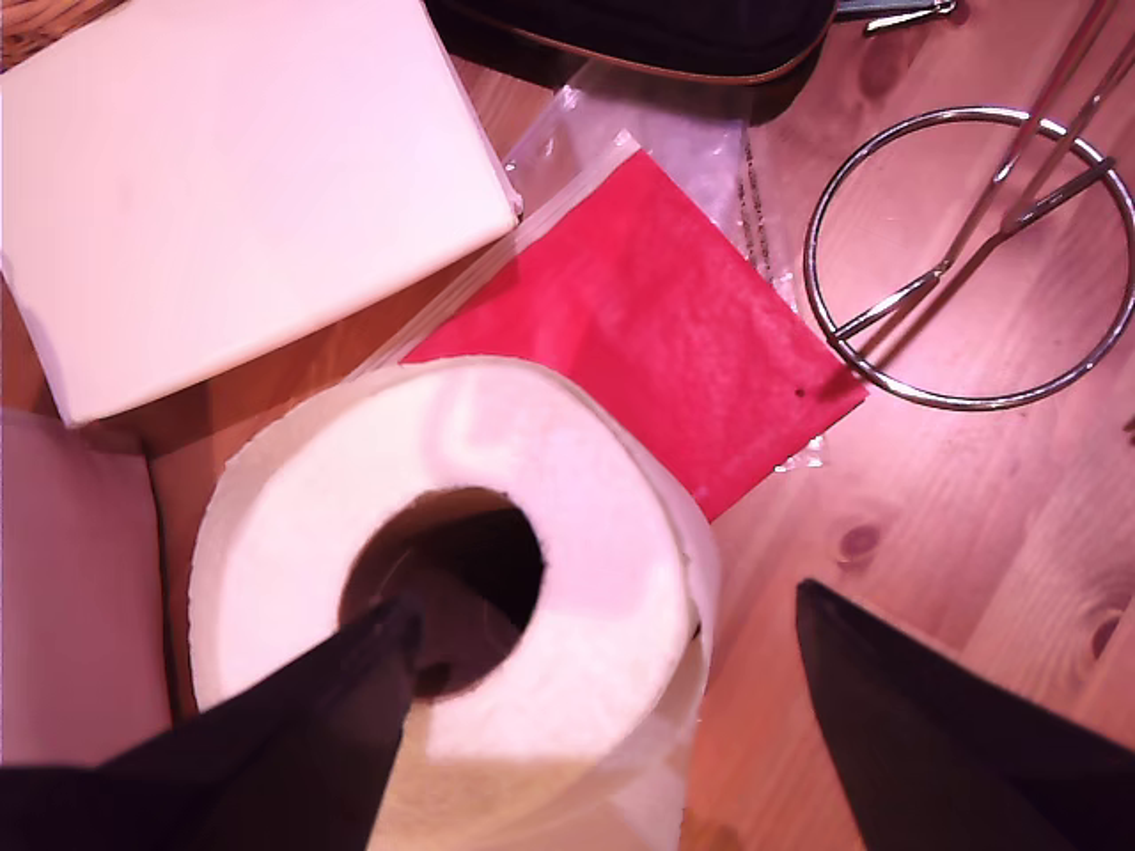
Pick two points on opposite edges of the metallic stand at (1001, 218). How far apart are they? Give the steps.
True span ≈ 13.1 cm
Endpoints: (935, 111), (1091, 365)
Span in the image = √((1091 - 935)² + (365 - 111)²) = 298 px
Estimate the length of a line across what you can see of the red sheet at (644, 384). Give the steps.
True span ≈ 15.5 cm
Endpoints: (521, 252), (745, 492)
Span in the image = √((745 - 521)² + (492 - 252)²) = 328 px
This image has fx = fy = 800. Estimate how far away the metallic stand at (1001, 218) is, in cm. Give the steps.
Depth = focal length · true span / span in the image = 800 · 13.1 / 298 = 35.2 cm
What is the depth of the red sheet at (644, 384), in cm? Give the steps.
Depth = focal length · true span / span in the image = 800 · 15.5 / 328 = 37.8 cm
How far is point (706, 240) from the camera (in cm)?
36.8
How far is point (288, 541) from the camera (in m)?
0.164
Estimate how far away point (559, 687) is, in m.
0.149
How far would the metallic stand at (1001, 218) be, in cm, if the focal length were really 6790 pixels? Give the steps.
Depth = focal length · true span / span in the image = 6790 · 13.1 / 298 = 298.5 cm
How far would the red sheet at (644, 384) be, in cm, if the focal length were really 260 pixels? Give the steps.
Depth = focal length · true span / span in the image = 260 · 15.5 / 328 = 12.3 cm
